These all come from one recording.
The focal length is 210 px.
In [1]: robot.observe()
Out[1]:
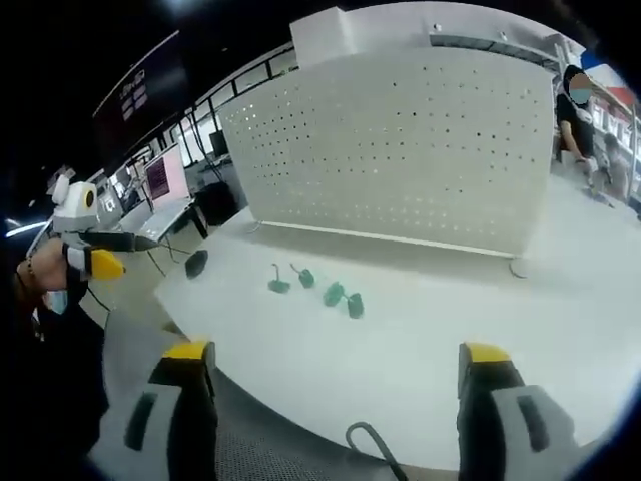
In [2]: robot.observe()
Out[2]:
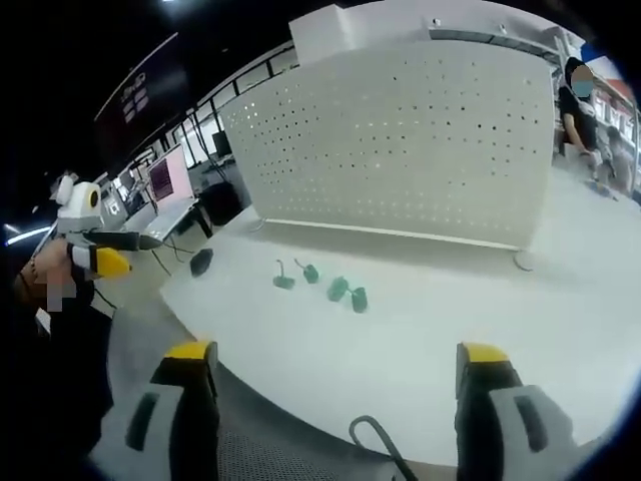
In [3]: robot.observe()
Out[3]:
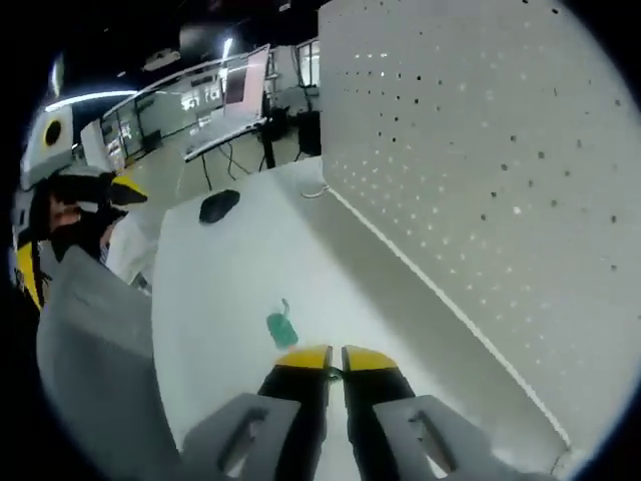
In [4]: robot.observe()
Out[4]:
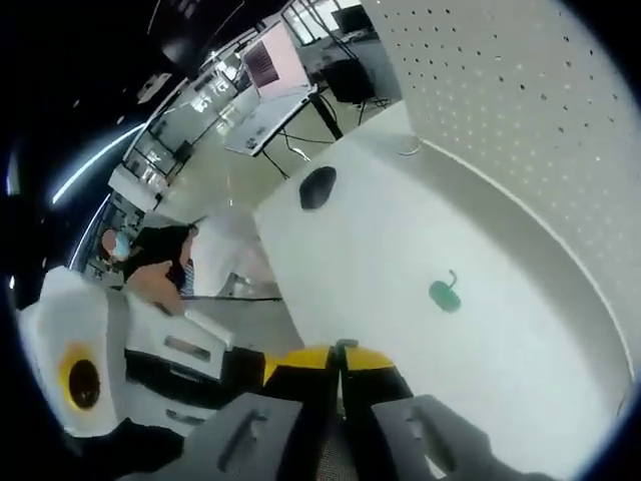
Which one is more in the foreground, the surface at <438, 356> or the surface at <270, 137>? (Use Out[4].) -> the surface at <438, 356>
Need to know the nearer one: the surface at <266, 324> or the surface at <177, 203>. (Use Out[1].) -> the surface at <266, 324>
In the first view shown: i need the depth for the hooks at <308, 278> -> 387 mm
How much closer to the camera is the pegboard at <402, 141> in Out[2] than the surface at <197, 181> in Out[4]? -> 3092 mm
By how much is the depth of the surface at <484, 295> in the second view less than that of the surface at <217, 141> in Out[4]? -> 3672 mm
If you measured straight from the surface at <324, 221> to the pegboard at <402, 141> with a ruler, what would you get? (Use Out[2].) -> 269 mm
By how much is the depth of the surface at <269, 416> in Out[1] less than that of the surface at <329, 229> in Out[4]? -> 160 mm
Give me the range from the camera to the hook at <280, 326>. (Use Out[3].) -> 223 mm
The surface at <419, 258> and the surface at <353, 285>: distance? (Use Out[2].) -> 134 mm
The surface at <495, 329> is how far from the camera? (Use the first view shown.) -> 226 mm
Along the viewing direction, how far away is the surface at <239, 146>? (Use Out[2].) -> 474 mm
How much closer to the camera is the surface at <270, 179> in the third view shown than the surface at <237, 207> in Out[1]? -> 2145 mm
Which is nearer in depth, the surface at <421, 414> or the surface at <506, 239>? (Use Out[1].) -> the surface at <421, 414>
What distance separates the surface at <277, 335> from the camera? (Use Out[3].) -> 215 mm
